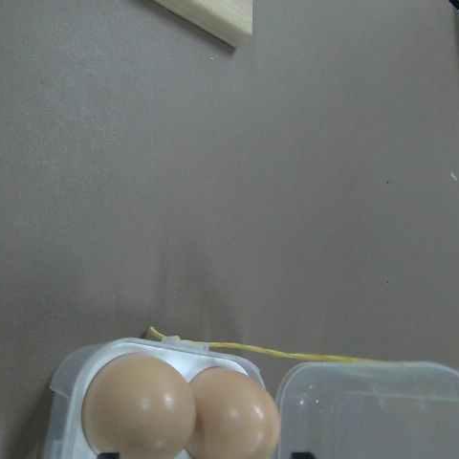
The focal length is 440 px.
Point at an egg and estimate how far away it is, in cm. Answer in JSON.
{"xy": [139, 405], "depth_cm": 15.7}
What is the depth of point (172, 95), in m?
0.278
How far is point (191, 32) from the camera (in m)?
0.301
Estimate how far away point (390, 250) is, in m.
0.388
